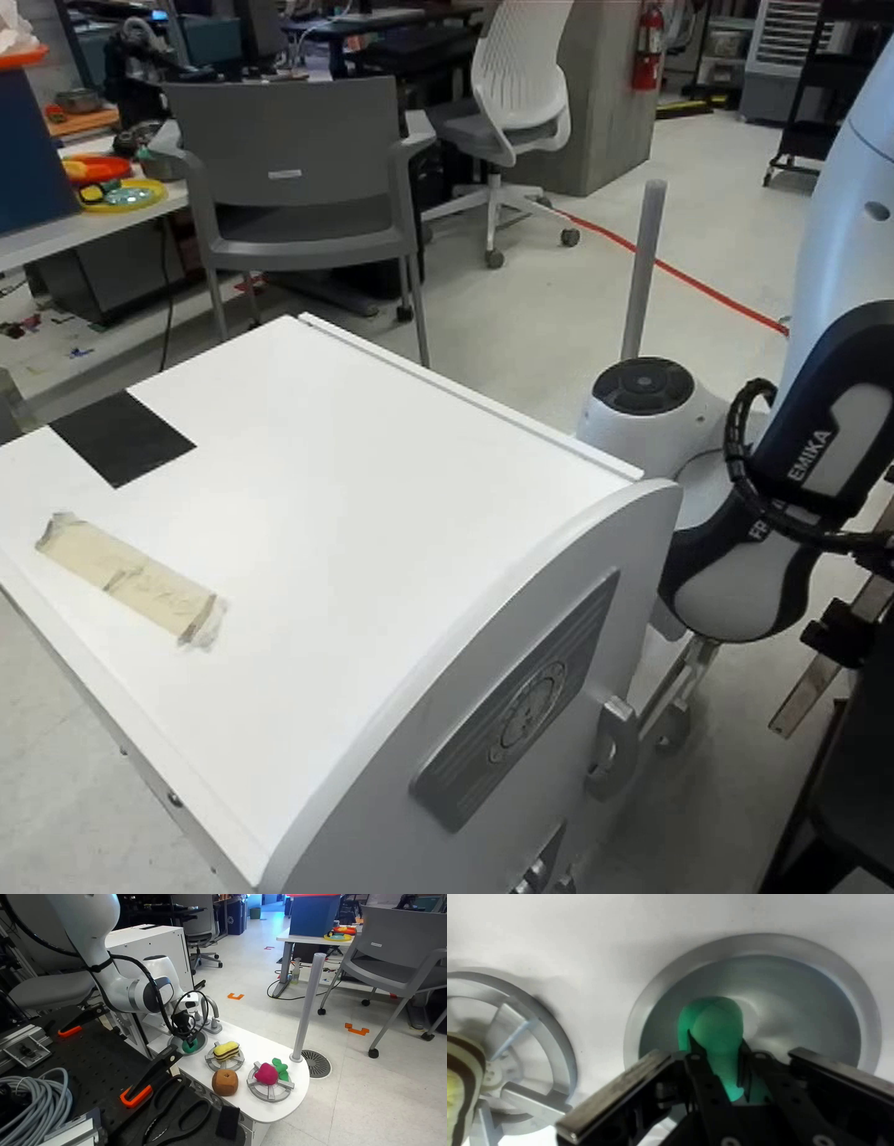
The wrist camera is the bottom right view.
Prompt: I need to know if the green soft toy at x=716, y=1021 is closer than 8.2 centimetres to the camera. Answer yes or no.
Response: No

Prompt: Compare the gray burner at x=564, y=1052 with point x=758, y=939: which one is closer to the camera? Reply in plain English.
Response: Point x=758, y=939 is closer.

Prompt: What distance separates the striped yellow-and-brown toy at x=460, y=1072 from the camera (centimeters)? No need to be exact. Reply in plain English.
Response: That's 14 centimetres.

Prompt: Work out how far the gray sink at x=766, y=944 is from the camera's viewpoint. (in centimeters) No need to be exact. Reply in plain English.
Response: Depth: 15 centimetres.

